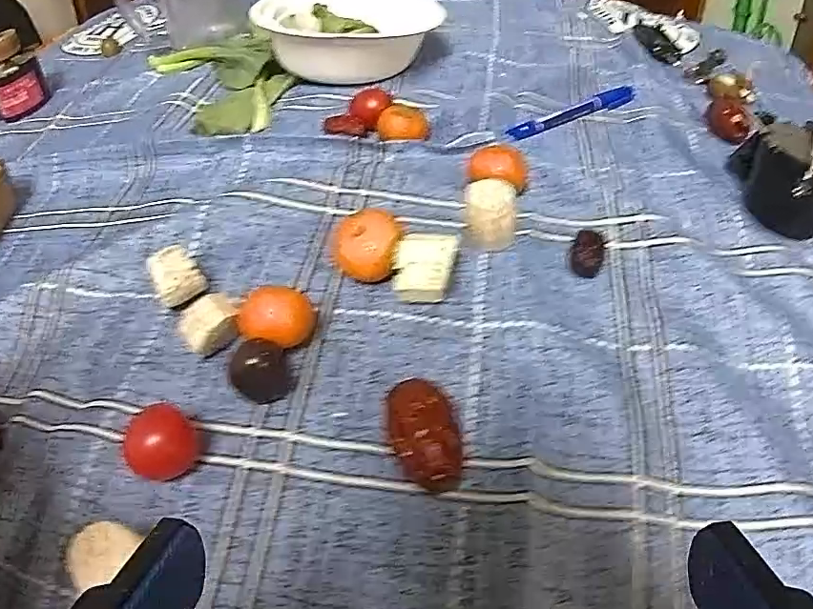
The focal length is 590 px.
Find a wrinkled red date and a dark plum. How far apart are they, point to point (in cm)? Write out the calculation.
Wrinkled red date: pixel (425, 432), depth ≈ 20.7 cm
Dark plum: pixel (260, 370), depth ≈ 22.4 cm
Gap in the image plane ≈ 6.9 cm
Depth gap = 22.4 − 20.7 = 1.7 cm
Straight-line distance = √(gap in the image plane² + depth gap²) = √(6.9² + 1.7²) = 7.1 cm
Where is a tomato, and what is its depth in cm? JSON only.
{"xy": [160, 441], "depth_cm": 19.9}
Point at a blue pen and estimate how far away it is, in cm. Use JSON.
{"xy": [571, 112], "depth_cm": 38.5}
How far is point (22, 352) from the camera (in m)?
0.250
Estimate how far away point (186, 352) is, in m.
0.253
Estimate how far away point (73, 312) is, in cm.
26.7
